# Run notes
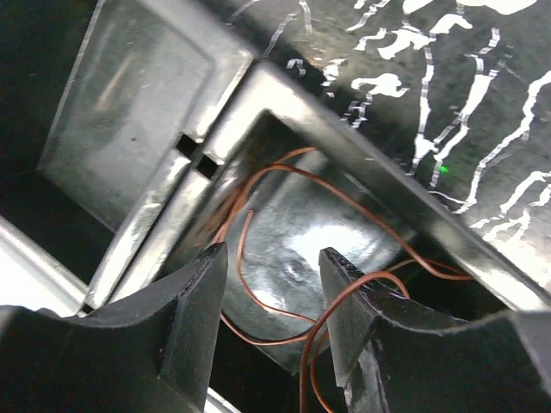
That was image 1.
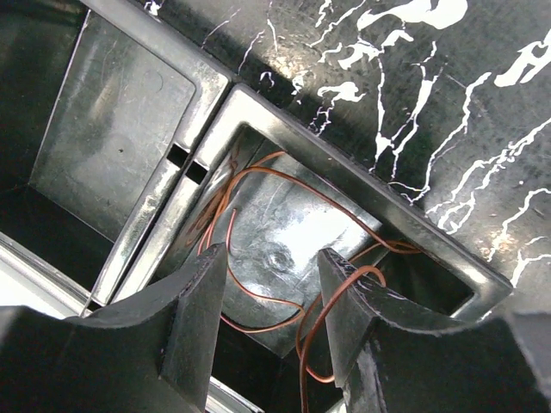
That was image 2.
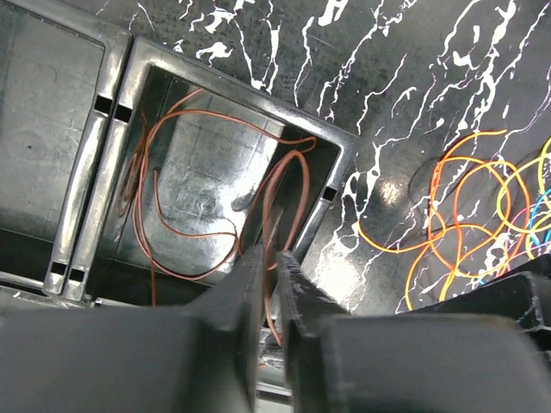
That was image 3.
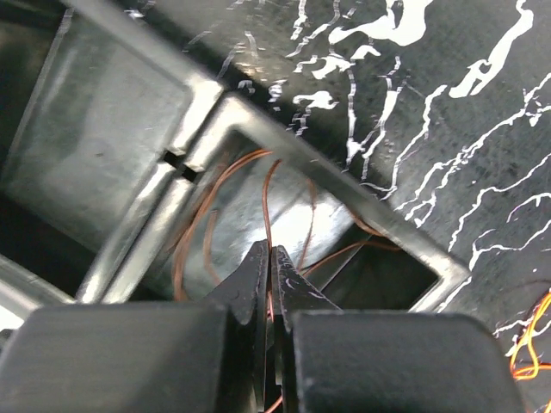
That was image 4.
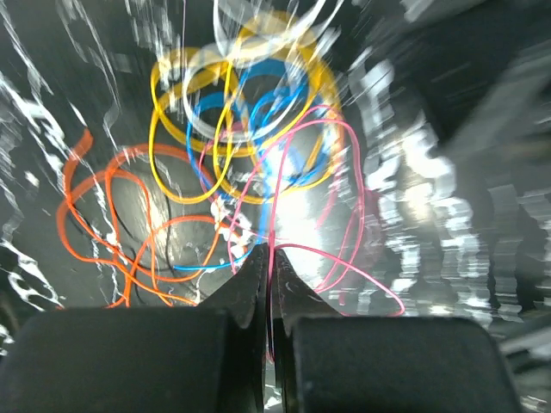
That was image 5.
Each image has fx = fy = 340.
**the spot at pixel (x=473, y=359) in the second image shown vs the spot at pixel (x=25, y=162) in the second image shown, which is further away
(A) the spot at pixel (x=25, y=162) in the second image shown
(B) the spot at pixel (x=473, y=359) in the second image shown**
(A) the spot at pixel (x=25, y=162) in the second image shown

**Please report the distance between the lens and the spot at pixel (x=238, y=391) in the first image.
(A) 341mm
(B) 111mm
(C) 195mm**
(C) 195mm

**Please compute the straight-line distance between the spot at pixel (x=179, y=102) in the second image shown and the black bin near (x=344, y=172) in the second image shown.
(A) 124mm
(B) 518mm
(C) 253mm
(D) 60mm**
(A) 124mm

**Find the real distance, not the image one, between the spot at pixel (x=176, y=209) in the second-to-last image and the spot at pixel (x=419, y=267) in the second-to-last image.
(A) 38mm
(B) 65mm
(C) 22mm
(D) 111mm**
(D) 111mm

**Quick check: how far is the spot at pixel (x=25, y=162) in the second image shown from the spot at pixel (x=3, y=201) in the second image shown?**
29mm

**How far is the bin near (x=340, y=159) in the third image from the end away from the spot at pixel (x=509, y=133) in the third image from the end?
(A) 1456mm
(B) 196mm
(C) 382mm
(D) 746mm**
(B) 196mm

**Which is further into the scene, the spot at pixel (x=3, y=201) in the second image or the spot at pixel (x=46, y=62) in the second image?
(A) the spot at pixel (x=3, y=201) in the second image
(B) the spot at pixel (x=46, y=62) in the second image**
(A) the spot at pixel (x=3, y=201) in the second image

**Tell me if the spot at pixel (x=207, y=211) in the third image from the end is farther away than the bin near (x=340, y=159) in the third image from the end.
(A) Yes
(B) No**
(A) Yes

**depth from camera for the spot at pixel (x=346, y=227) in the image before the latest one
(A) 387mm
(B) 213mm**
(B) 213mm

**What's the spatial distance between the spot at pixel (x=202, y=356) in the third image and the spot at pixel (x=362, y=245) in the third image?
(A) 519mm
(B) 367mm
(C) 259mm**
(C) 259mm

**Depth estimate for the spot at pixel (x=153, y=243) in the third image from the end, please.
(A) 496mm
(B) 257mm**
(B) 257mm

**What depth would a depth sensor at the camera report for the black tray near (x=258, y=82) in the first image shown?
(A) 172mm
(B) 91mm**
(B) 91mm

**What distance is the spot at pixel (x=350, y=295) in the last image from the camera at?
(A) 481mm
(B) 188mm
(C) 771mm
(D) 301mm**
(D) 301mm

